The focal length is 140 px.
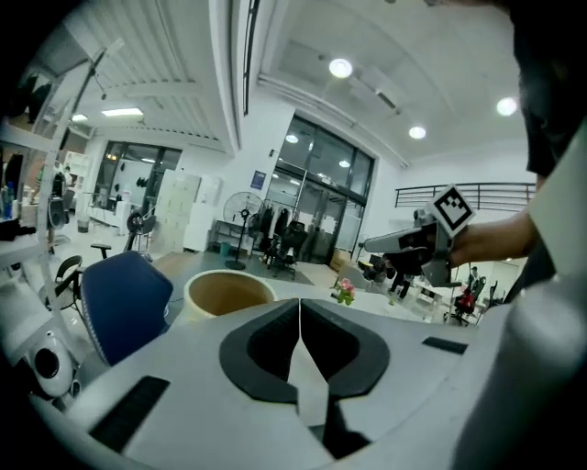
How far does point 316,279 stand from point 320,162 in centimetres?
358.0

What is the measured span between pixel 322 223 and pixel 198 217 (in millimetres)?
3441

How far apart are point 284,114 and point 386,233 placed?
5527mm

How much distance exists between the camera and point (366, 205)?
478.4 centimetres

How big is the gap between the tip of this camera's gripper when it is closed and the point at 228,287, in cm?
28.6

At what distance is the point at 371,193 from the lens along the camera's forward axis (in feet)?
15.33

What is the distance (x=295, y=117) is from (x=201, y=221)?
4.17 meters

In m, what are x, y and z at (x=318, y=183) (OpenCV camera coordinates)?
(0.657, -1.556, 4.159)

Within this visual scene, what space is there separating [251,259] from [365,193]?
4580 millimetres

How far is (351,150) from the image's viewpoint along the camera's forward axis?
178.38 inches

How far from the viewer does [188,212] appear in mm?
2526

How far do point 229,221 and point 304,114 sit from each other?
12.930 feet

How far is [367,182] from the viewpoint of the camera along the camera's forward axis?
487.3cm

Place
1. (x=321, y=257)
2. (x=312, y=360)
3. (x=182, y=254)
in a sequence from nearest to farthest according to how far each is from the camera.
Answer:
1. (x=312, y=360)
2. (x=182, y=254)
3. (x=321, y=257)

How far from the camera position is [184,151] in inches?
103.16

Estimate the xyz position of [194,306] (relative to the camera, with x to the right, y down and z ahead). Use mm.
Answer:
(-150, 107, 162)

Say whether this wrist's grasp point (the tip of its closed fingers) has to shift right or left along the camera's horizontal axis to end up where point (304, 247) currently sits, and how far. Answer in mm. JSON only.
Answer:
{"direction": "right", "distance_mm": 223}

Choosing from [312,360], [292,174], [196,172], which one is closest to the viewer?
[312,360]

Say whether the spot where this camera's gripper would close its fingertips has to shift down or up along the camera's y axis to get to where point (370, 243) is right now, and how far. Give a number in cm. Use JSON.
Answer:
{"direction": "up", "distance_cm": 3.4}

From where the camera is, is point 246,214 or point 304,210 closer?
point 246,214

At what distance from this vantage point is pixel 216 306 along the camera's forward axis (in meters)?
0.30

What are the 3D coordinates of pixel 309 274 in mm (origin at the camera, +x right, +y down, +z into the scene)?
(296, 1025, 3361)

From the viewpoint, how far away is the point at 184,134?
2497mm

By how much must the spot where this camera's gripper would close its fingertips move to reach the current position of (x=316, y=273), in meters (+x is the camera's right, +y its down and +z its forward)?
(0.500, 1.010, 3.452)

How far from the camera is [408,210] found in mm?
4316

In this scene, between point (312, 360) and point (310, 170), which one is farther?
point (310, 170)

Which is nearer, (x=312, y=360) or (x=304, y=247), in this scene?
(x=312, y=360)
